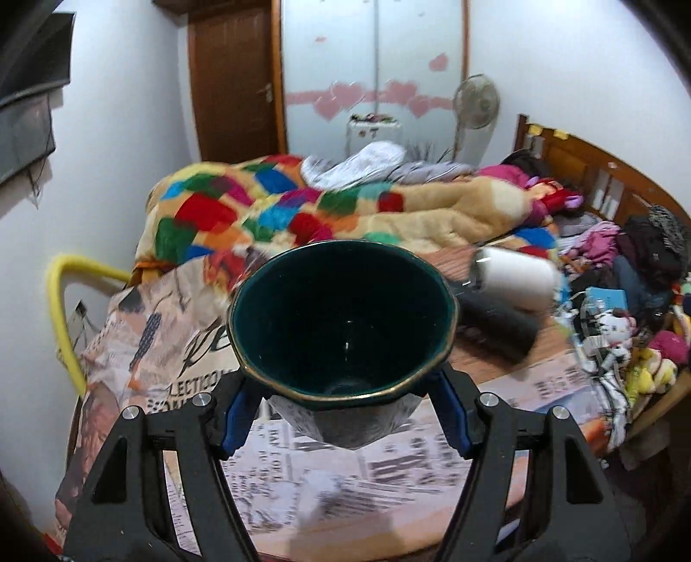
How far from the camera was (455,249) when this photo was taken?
24.81 inches

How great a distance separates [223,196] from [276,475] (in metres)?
0.716

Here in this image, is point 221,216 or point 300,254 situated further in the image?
point 221,216

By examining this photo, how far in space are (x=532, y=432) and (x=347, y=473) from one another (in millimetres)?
228

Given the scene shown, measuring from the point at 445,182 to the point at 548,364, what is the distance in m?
0.616

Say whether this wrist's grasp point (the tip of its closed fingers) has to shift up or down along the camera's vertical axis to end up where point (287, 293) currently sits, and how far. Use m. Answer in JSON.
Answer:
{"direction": "up", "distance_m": 0.028}

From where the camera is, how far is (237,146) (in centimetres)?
231.9

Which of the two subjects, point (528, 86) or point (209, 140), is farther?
point (209, 140)

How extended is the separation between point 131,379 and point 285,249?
0.477m

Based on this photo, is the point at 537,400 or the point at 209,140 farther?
the point at 209,140

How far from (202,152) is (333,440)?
2991 mm

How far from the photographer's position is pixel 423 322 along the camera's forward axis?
101 mm

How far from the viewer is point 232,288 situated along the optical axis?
1.618 feet

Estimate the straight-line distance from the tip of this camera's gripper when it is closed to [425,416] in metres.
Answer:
0.199

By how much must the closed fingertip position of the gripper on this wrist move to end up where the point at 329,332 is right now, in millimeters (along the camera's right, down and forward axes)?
(-8, -8, 1)

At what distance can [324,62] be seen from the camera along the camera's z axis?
4.921 ft

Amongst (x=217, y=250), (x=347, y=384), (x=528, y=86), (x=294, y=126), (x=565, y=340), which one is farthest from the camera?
(x=294, y=126)

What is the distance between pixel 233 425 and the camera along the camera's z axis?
0.071 metres

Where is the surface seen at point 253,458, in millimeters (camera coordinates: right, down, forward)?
(-100, 194, 226)

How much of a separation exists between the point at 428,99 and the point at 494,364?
2.226 metres

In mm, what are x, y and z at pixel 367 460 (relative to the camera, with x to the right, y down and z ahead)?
(22, 187, 228)

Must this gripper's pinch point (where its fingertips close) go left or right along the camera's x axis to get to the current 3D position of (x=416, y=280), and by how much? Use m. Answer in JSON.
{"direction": "right", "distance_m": 0.027}

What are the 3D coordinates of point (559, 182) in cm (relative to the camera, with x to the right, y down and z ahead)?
(104.6, -47.5, 92.7)

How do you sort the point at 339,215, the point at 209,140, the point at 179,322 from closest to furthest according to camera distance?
the point at 179,322, the point at 339,215, the point at 209,140

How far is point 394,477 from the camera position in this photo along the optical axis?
21.2 cm

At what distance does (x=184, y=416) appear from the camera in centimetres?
6.5

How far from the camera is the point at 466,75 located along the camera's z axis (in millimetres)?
1610
